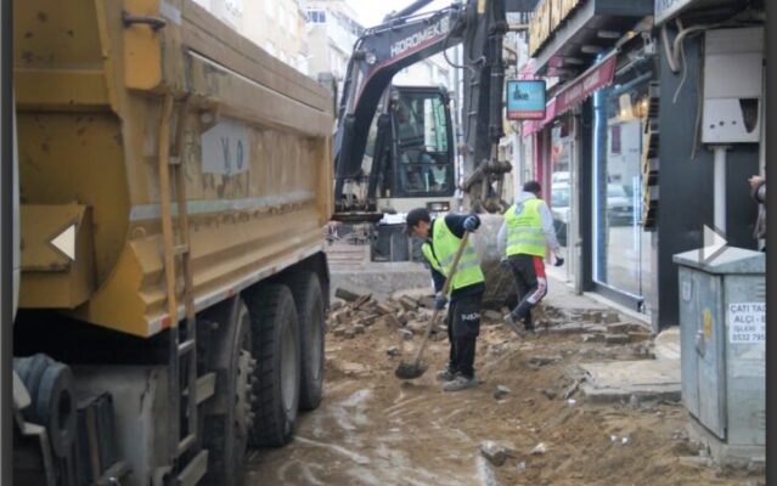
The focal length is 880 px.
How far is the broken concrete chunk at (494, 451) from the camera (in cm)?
574.2
